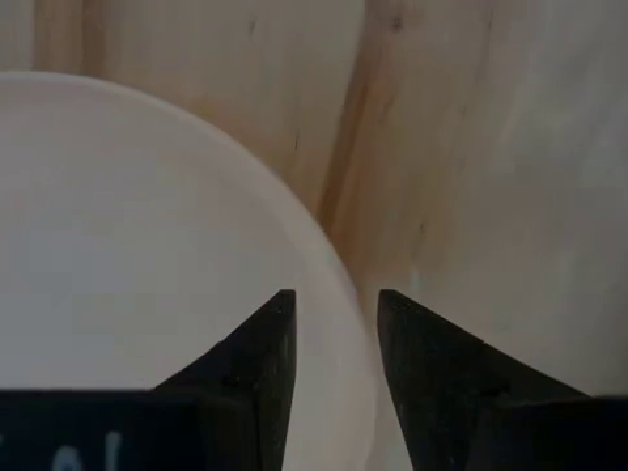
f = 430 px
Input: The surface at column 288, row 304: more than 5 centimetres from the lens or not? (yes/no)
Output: Yes
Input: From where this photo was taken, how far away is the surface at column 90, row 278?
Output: Roughly 13.3 centimetres
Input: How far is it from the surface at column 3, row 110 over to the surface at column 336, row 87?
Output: Roughly 9.2 centimetres
